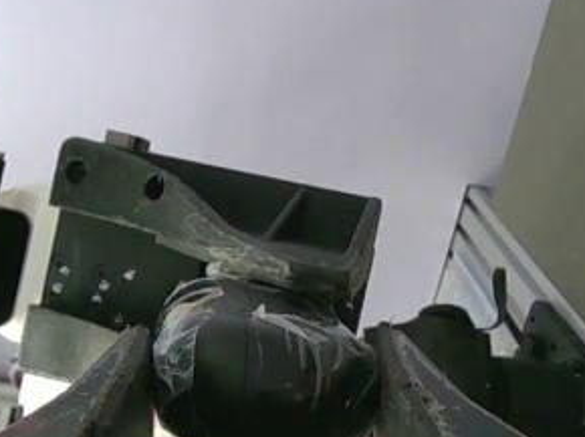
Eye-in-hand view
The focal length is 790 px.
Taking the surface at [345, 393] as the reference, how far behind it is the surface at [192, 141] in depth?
601 millimeters

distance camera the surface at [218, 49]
703 millimeters

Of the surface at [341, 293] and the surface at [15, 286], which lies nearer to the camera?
the surface at [341, 293]

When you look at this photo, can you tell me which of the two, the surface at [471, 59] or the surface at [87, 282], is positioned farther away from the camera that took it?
the surface at [471, 59]

